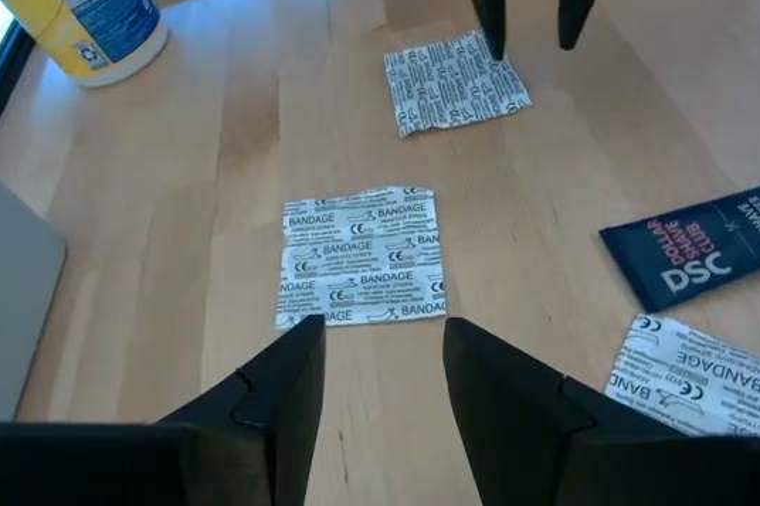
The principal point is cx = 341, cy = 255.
- Estimate the silvery bandage packet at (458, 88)'s position minus the fingertip point, component-wise along the camera axes x right, y down, z forward, in metres.
= (0.068, -0.131, 0.196)
- From the spot where the gripper fingertips meet, where is the dark tube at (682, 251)? I want three numbers in metres, along the camera axes x right, y down, z forward.
= (0.142, -0.021, 0.093)
